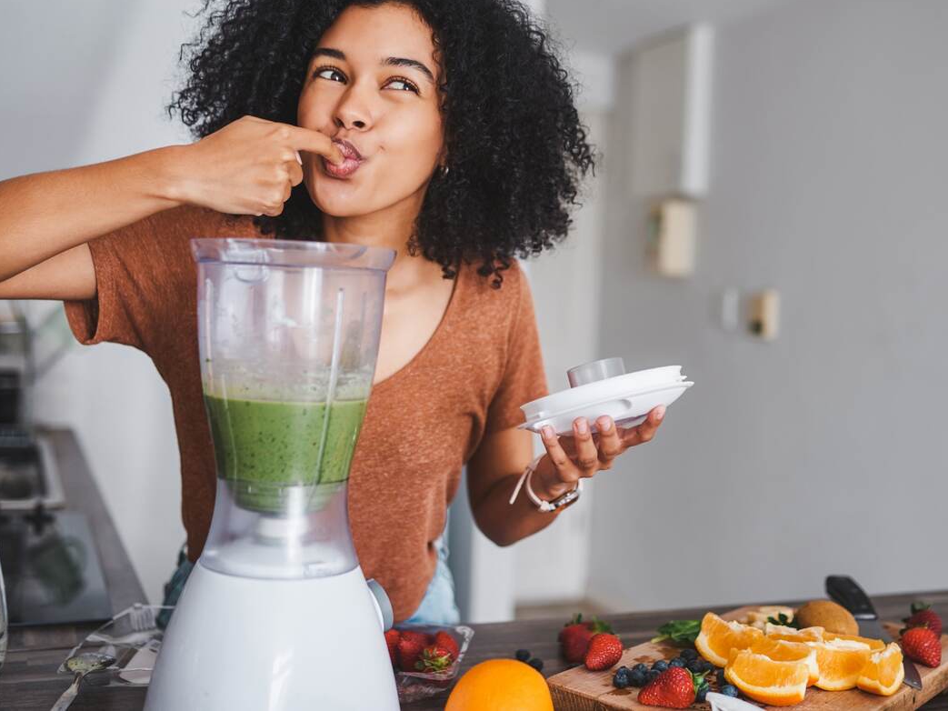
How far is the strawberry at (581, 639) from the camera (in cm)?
105.5
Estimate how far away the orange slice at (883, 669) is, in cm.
93.8
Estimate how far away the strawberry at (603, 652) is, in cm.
96.5
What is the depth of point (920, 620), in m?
1.14
